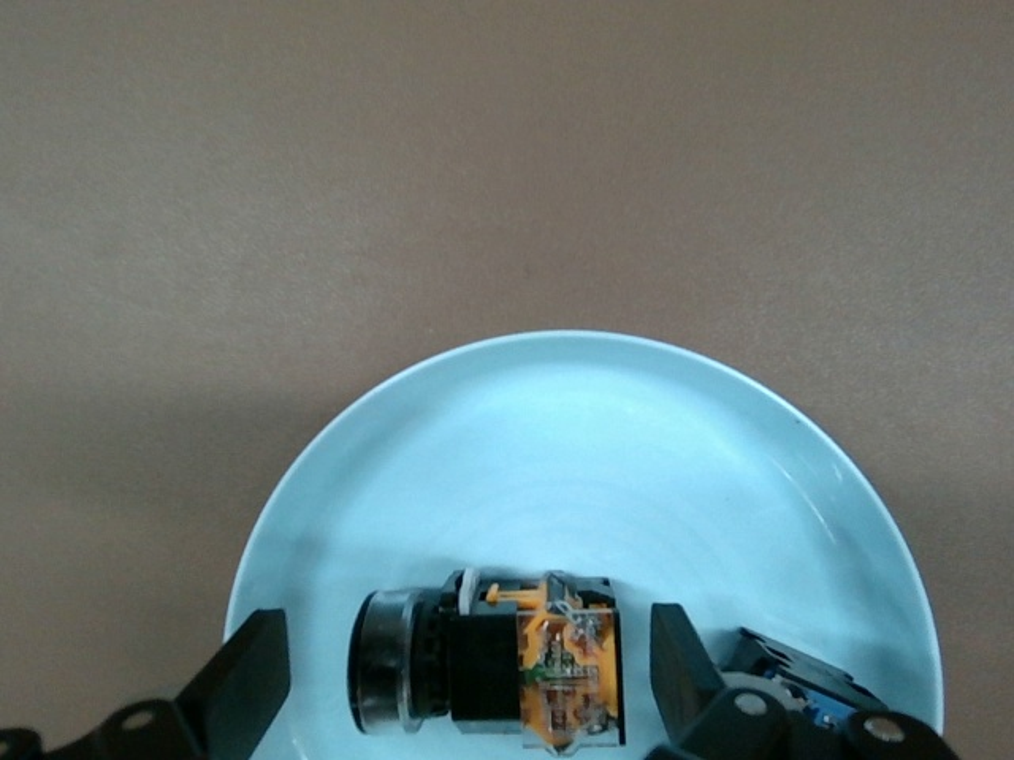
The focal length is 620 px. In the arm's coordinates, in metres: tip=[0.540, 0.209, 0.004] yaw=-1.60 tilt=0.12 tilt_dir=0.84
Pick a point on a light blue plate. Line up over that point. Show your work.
Light blue plate: pixel (621, 458)
Spot straight below the gripper: (473, 618)
Gap right in the picture ≈ 0.041 m
Gap up in the picture ≈ 0.041 m
Picture right, in the arm's axes = (cos(yaw), sin(yaw)) = (cos(-1.60), sin(-1.60)) = (-0.029, -1.000)
Picture up, in the arm's axes = (-sin(yaw), cos(yaw)) = (1.000, -0.029)
Move = gap right × picture right + gap up × picture up = 0.041 × (-0.029, -1.000) + 0.041 × (1.000, -0.029) = (0.040, -0.042) m
Target = tip + move = (0.540, 0.209) + (0.040, -0.042) = (0.580, 0.167) m
Distance to move = √(0.040² + (-0.042)²) = 0.058 m
Lined up to begin with (within 0.02 m)? 0.058 ≥ 0.02, so no
